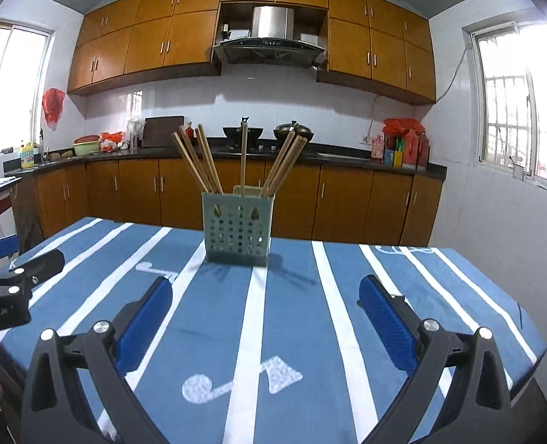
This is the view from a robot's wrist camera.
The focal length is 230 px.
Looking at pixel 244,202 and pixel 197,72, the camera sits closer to pixel 244,202.
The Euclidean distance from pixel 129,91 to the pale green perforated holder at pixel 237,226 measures 7.6 feet.
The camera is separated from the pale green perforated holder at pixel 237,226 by 1.4 feet.
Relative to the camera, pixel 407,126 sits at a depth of 5.7 feet.
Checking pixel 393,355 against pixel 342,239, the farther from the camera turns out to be pixel 342,239.
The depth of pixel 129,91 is 5.5 feet.
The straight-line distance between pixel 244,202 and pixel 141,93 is 7.3 feet.
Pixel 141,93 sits 5.6 feet from the camera.
